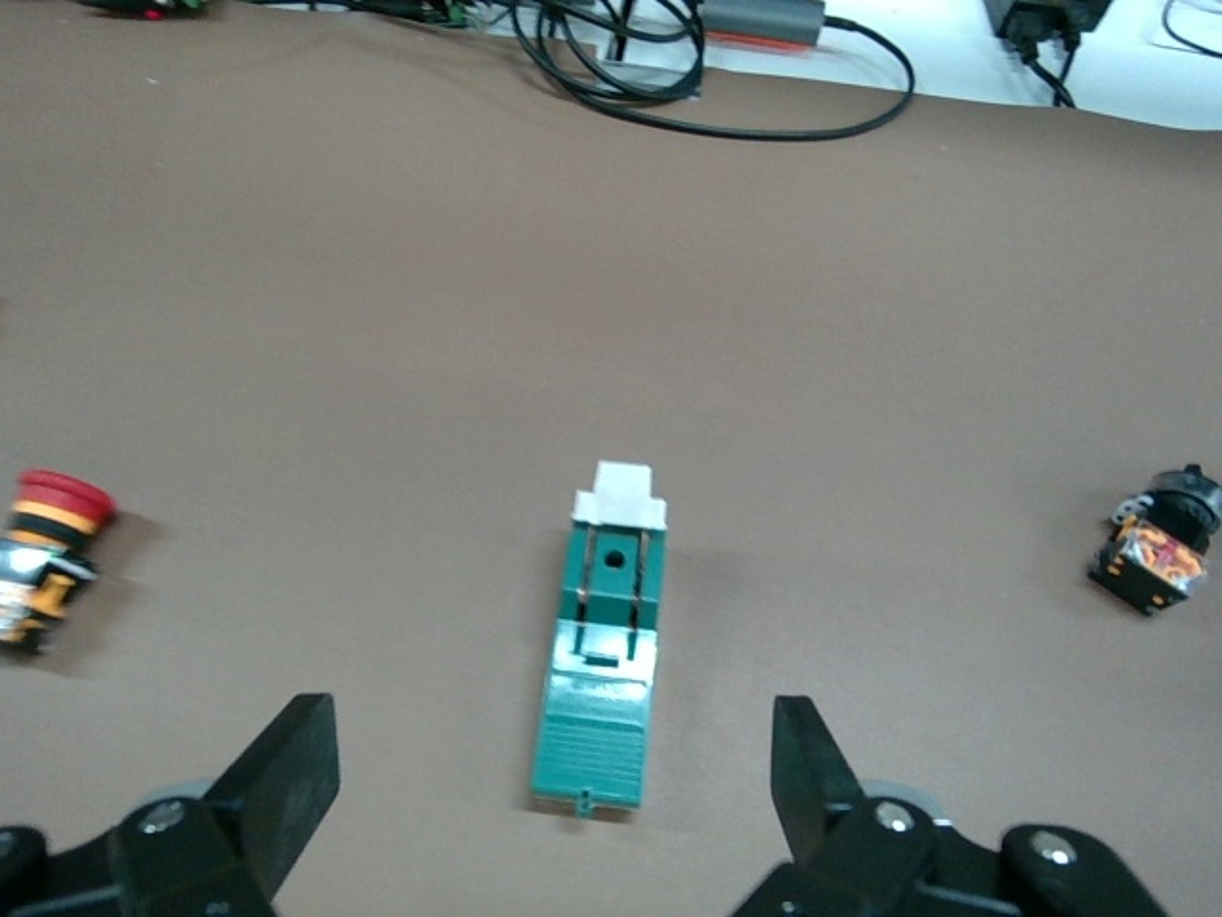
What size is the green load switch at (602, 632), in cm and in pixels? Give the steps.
True span ≈ 14.1 cm
Edge pixels: (584, 816), (619, 463)
Span in pixels = √((619 - 584)² + (816 - 463)²) = 355 px
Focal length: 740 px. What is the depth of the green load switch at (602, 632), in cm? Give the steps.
Distance from the camera = focal length · true span / span in pixels = 740 · 14.1 / 355 = 29.4 cm
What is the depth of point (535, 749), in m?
0.313
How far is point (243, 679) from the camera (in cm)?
32.1
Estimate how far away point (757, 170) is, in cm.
50.1
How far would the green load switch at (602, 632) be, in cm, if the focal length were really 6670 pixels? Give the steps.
Distance from the camera = focal length · true span / span in pixels = 6670 · 14.1 / 355 = 264.9 cm
